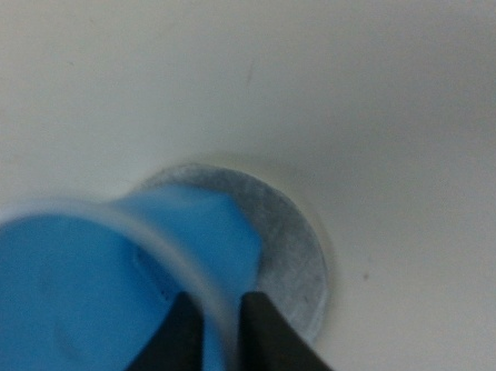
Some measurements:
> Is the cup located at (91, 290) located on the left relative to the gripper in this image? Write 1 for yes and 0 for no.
1
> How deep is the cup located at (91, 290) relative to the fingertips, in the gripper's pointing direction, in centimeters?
4.8
